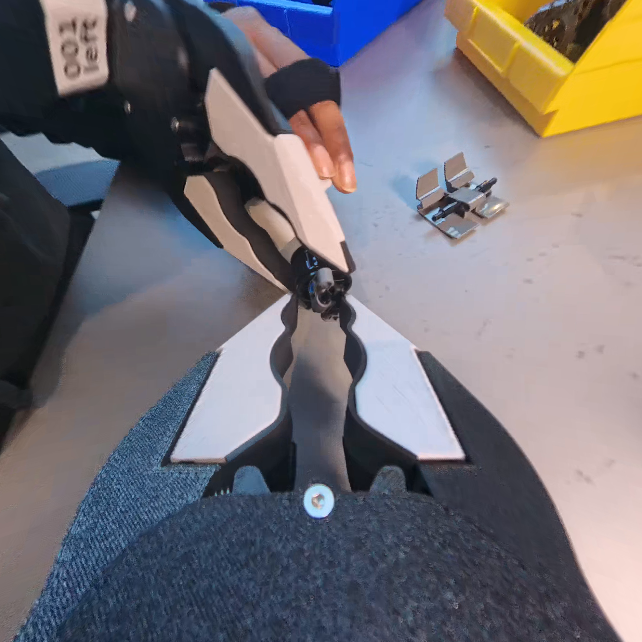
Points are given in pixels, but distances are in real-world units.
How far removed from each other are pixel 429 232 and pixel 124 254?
0.252 metres

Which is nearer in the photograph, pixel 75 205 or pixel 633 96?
pixel 633 96

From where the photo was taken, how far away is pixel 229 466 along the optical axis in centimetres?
6.2

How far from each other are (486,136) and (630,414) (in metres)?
0.245

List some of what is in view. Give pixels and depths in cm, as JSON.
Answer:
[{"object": "hub", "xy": [303, 262], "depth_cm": 14.1}, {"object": "black pin", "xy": [459, 204], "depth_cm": 20.7}, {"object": "connector", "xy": [324, 303], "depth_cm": 13.6}, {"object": "blue bin", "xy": [331, 26], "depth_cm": 28.7}, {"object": "yellow bin", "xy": [548, 65], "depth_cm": 20.5}, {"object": "grey table", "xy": [526, 349], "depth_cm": 16.8}]

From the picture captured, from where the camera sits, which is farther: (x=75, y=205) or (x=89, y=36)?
(x=75, y=205)

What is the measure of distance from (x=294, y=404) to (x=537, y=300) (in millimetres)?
173

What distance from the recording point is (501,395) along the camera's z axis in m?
0.158

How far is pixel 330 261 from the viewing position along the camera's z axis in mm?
133

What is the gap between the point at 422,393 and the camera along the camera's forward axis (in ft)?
0.257

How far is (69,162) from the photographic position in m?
0.419

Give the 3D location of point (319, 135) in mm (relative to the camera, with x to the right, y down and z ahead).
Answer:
(-1, -95, 143)

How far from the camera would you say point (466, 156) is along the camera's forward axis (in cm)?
24.5

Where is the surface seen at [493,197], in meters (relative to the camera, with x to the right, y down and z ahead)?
(0.136, -0.097, 0.218)

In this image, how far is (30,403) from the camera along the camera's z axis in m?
0.184

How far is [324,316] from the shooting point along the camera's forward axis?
0.149 m

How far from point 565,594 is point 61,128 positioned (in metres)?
0.429

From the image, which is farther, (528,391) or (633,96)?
(633,96)
